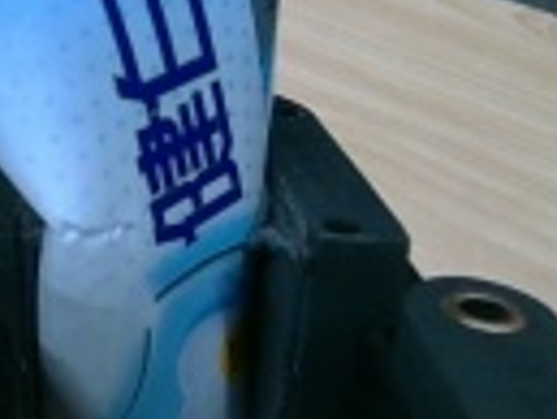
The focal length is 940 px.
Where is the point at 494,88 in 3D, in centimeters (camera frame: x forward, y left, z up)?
(43.8, -9.0, 5.3)

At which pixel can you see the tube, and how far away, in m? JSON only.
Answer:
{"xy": [105, 45], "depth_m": 0.072}

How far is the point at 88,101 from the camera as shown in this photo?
0.239 feet

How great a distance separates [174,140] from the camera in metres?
0.078

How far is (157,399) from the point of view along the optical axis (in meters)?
0.083

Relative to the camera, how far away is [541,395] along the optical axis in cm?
7.2

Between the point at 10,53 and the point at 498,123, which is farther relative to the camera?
the point at 498,123

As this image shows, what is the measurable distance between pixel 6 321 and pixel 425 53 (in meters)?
0.390

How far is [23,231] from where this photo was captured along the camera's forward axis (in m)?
0.077

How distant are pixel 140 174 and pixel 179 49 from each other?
1.1 centimetres

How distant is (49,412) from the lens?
83 millimetres

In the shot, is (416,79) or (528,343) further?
(416,79)

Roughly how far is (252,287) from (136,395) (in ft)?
0.047

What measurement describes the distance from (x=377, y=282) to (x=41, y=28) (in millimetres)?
34

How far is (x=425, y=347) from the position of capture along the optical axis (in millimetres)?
76

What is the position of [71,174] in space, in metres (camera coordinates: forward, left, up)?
(0.074, 0.017, 0.003)

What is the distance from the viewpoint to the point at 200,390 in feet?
0.280
